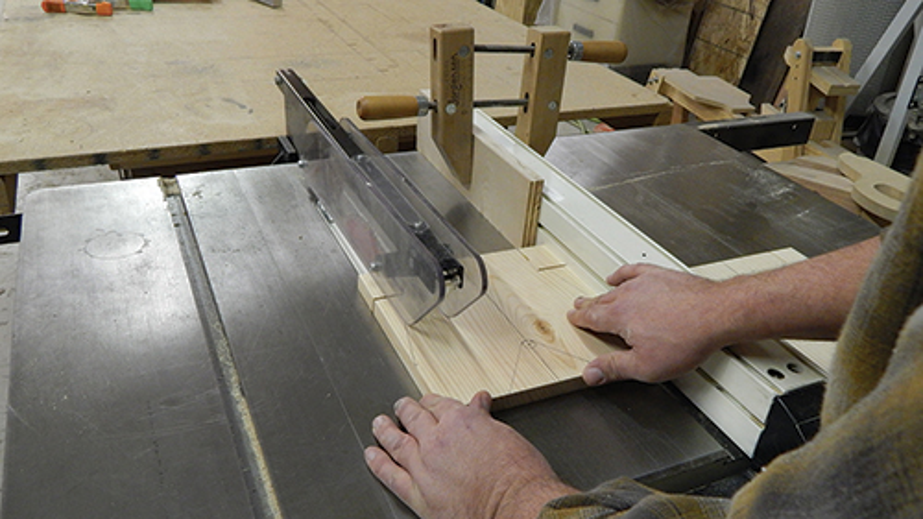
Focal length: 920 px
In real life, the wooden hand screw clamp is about thirty-two centimetres long.
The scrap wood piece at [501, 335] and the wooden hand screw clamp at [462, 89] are thirty-four centimetres apart.
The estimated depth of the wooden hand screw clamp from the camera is one hundred five centimetres.
